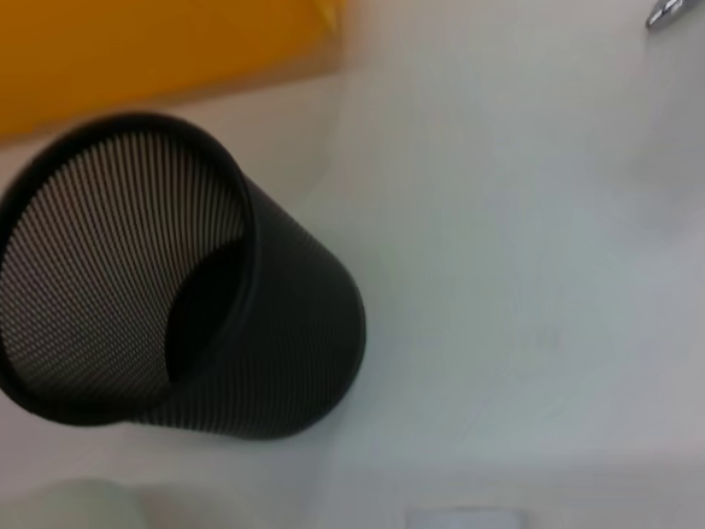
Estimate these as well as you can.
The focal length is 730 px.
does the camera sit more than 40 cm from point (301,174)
no

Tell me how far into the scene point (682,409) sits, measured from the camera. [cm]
It's 23.3 cm away.

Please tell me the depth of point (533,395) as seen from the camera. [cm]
Around 24.7 cm.

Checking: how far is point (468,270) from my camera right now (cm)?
Somewhere near 26.6 cm.

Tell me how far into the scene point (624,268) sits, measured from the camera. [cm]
Roughly 25.0 cm from the viewpoint.

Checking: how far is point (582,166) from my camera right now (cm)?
It's 26.5 cm away.

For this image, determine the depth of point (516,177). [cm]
Roughly 27.1 cm.

